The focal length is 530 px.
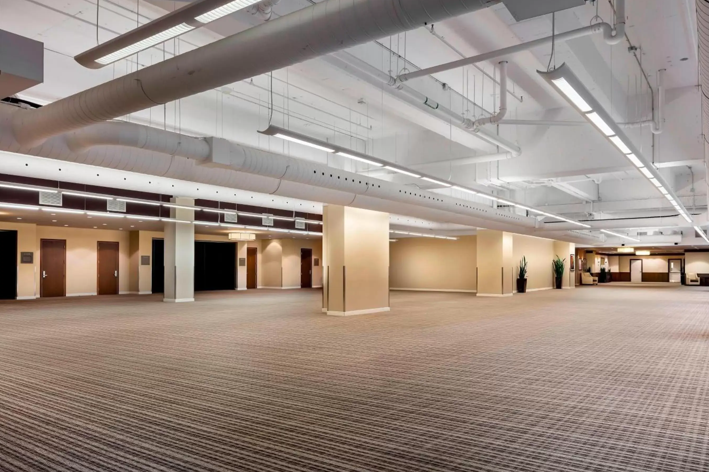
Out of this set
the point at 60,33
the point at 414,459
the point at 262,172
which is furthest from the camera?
the point at 262,172

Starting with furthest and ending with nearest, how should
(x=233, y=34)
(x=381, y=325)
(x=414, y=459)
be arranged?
(x=381, y=325)
(x=233, y=34)
(x=414, y=459)

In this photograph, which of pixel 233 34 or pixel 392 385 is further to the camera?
pixel 392 385

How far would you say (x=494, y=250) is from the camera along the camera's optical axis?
2239 cm

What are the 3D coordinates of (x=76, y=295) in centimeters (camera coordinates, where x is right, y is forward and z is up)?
(-1164, 2264, -248)

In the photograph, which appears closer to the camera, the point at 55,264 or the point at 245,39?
the point at 245,39

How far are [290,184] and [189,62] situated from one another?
21.5ft

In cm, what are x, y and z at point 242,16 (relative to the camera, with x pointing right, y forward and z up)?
(-112, 536, 220)

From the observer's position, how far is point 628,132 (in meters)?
9.53

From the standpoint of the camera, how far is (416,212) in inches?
560

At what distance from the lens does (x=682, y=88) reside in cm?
892

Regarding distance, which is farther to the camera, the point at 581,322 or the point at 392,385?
the point at 581,322

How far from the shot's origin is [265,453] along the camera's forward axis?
3673mm

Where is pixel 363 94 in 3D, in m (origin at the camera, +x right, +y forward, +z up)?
(0.14, 8.21, 2.19)

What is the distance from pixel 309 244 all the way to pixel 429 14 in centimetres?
2722

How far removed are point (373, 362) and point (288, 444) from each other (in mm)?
3162

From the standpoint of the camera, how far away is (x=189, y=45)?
757cm

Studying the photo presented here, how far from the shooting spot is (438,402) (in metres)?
4.94

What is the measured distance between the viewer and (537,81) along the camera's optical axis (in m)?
8.66

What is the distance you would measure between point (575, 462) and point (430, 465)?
0.95 metres

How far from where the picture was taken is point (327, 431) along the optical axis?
13.5ft

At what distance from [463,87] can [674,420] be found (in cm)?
664

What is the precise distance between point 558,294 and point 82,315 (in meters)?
19.1
